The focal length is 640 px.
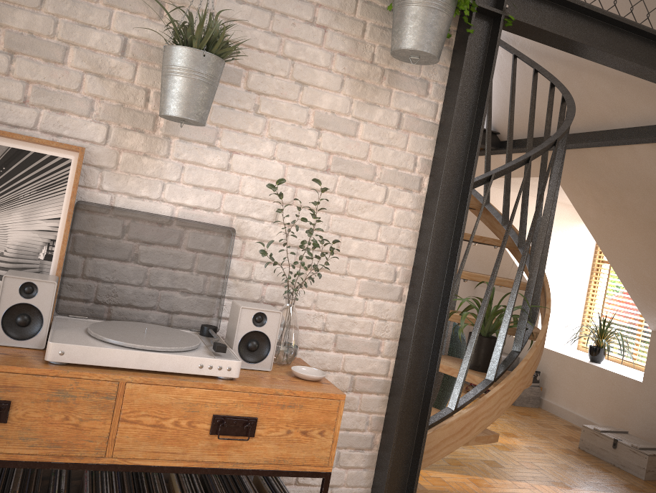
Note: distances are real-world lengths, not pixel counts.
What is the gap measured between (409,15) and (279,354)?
120 centimetres

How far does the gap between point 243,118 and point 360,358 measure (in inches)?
38.5

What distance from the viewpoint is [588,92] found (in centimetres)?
416

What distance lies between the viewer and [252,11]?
2133 millimetres

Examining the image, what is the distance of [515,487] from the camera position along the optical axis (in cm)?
421

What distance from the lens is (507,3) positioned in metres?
2.44

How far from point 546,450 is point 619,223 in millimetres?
1917

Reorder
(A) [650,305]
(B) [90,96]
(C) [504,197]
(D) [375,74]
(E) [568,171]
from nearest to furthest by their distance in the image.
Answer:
(B) [90,96] → (D) [375,74] → (C) [504,197] → (E) [568,171] → (A) [650,305]

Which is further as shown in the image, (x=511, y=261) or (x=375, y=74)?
(x=511, y=261)

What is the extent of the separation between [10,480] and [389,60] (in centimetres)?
183

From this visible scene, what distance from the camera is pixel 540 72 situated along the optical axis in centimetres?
400

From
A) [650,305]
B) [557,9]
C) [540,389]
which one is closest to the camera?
[557,9]

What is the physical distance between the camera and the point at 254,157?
218cm

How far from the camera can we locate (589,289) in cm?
720

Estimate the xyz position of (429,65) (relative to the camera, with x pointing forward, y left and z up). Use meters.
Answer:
(2.39, -0.38, 0.69)

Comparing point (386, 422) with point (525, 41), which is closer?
point (386, 422)

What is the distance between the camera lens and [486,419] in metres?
2.81

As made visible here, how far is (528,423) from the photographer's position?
598 centimetres

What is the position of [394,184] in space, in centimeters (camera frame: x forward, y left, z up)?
(238, -25, 23)

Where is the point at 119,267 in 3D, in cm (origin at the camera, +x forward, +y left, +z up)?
(203, 67, -7)

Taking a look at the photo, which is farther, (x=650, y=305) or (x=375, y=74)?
(x=650, y=305)

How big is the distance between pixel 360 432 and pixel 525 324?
3.62ft

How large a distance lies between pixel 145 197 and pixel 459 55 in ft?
4.13
